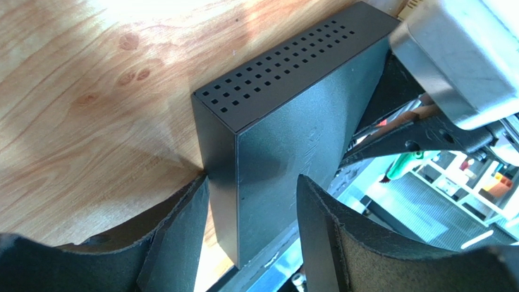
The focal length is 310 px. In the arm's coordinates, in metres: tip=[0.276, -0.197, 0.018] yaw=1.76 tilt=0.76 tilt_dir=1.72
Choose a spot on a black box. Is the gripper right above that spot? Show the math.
Black box: at (278, 110)
Going straight down, the gripper lands at: (250, 182)
Error right in the picture: about 0.005 m
Error up in the picture: about 0.052 m
Picture right, in the arm's axes = (cos(yaw), sin(yaw)) = (cos(1.76), sin(1.76)) = (-0.188, 0.982)
Picture up, in the arm's axes = (-sin(yaw), cos(yaw)) = (-0.982, -0.188)
Move = error right * picture right + error up * picture up = 0.005 * (-0.188, 0.982) + 0.052 * (-0.982, -0.188) = (-0.052, -0.005) m
New position = tip + move = (0.276, -0.197) + (-0.052, -0.005) = (0.224, -0.202) m
Distance to move = sqrt((-0.052)^2 + (-0.005)^2) = 0.052 m
Lined up (within 0.02 m)? 0.052 >= 0.02, so no
